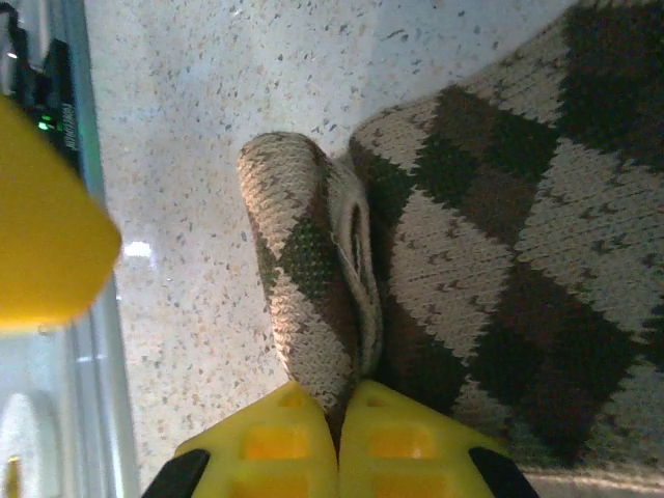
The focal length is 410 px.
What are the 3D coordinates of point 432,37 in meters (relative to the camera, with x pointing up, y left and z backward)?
(0.056, -0.026, -0.104)

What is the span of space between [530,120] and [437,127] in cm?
1.9

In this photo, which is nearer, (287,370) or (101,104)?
(287,370)

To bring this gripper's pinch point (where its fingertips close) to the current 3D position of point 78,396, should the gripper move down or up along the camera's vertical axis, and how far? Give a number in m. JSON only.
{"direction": "down", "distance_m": 0.052}

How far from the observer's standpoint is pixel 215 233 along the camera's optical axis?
161 mm

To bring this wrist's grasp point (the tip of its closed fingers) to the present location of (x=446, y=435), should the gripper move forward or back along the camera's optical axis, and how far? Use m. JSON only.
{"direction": "back", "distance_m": 0.027}

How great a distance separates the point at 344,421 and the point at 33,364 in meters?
0.325

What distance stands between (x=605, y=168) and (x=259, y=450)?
3.06 inches

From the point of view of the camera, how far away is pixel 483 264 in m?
0.081

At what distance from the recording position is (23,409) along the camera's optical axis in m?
0.265

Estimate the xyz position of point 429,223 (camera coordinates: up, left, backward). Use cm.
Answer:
(0.6, -2.1, -8.8)

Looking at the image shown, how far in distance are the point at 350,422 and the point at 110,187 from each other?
227 millimetres

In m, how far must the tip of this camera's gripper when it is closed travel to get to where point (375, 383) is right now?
0.011

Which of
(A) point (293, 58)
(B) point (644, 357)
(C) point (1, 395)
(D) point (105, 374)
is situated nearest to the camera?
(B) point (644, 357)

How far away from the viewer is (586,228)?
7.1cm

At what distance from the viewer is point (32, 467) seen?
0.243 m

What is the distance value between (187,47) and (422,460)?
0.204 m

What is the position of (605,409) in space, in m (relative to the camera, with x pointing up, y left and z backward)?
(-0.026, -0.045, -0.067)

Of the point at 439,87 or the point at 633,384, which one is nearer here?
the point at 633,384

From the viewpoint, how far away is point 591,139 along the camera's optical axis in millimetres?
71

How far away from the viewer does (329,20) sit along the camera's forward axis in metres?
0.130

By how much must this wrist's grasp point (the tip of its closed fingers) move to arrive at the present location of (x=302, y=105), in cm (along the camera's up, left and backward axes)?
(8.4, 1.2, -4.2)

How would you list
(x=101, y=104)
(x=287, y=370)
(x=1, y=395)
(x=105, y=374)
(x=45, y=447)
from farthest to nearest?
(x=1, y=395) > (x=101, y=104) > (x=45, y=447) > (x=105, y=374) > (x=287, y=370)

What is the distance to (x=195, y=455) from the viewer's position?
6.1 cm

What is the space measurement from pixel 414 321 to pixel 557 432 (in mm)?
33

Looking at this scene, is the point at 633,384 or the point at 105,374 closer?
the point at 633,384

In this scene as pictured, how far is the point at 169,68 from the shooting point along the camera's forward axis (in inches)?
8.01
